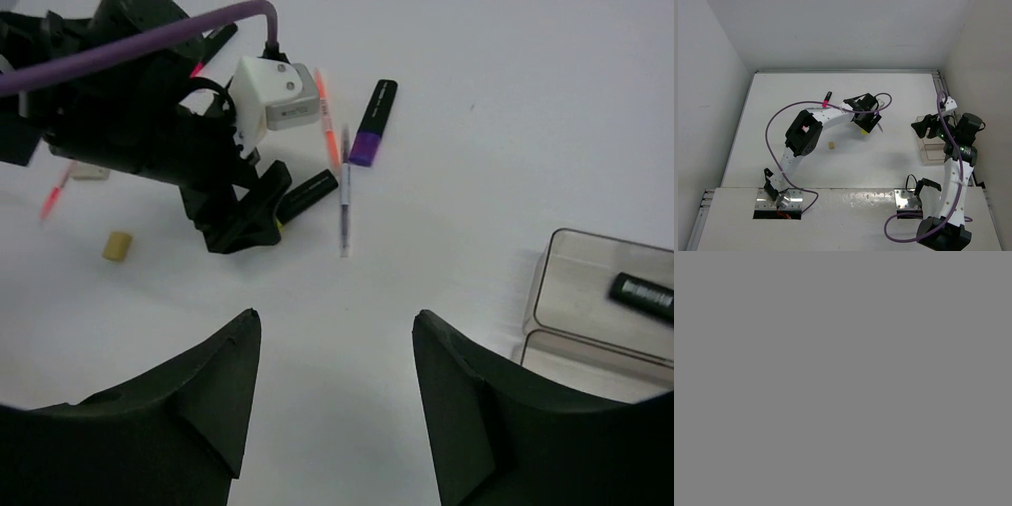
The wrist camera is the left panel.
finger-to-black highlighter @ <645, 296> gap:
11.4 inches.
